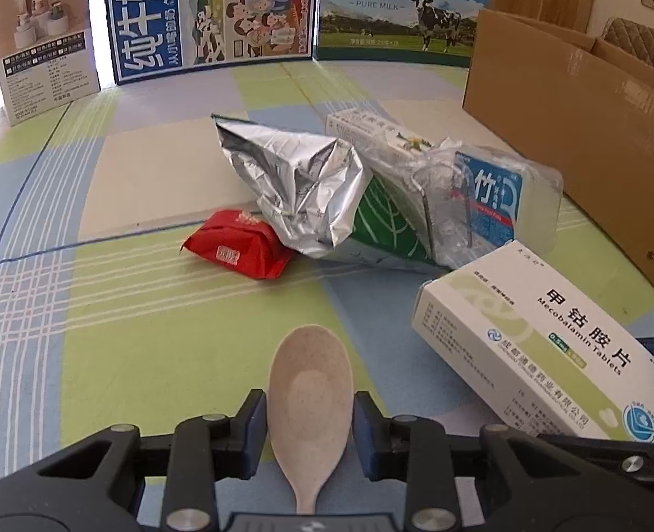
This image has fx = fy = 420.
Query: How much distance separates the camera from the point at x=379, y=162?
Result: I'd say 23.1cm.
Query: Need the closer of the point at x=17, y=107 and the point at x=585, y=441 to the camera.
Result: The point at x=585, y=441 is nearer the lens.
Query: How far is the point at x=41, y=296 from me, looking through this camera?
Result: The depth is 21.0cm.
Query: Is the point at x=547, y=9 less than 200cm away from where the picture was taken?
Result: Yes.
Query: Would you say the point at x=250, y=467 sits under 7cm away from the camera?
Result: No.
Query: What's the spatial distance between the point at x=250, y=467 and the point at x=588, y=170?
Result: It comes to 34.4cm.
